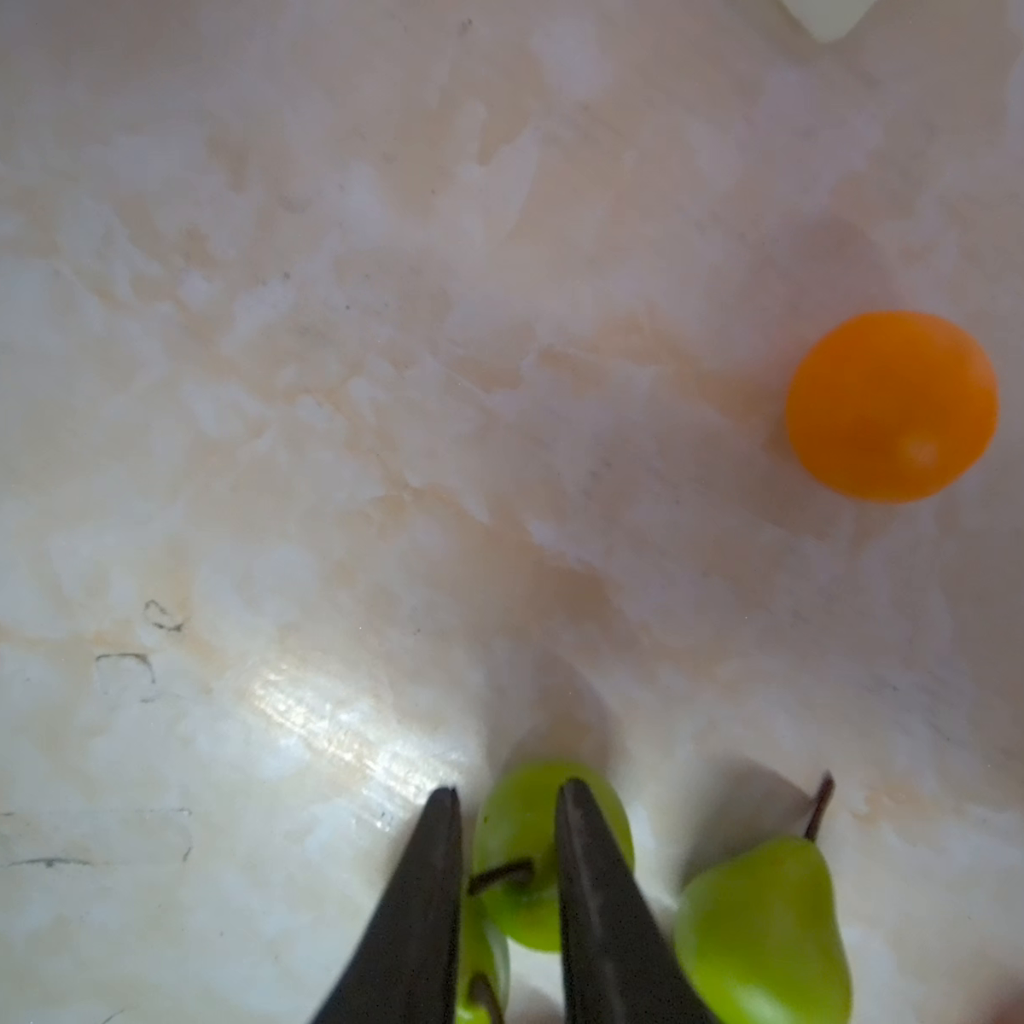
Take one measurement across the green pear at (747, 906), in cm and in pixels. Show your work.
Physical size: about 3.0 cm
Endpoints: (678, 913), (833, 899)
Size in the image = sqrt((833 - 678)^2 + (913 - 899)^2) = 156 px
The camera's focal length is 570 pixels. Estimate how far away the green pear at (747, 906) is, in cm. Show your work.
Distance = focal length * physical size / size in the image = 570 * 3.0 / 156 = 11.0 cm
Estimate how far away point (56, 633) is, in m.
0.126
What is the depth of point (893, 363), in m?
0.097
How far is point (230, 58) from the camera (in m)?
0.117
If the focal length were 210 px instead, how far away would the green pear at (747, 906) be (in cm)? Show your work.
Distance = focal length * physical size / size in the image = 210 * 3.0 / 156 = 4.0 cm
